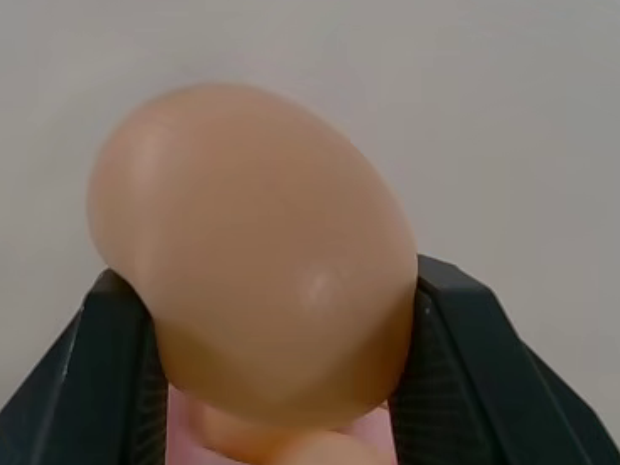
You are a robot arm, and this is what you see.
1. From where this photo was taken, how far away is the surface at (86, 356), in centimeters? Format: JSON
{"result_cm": 6.5}
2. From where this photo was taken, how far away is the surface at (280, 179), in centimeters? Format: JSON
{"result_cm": 8.2}
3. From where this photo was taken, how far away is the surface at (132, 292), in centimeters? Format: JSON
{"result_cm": 7.6}
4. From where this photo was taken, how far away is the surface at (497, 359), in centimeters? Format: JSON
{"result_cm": 7.0}
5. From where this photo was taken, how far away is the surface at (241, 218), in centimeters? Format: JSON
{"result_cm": 7.7}
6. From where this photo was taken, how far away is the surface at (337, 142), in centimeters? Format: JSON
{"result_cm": 9.3}
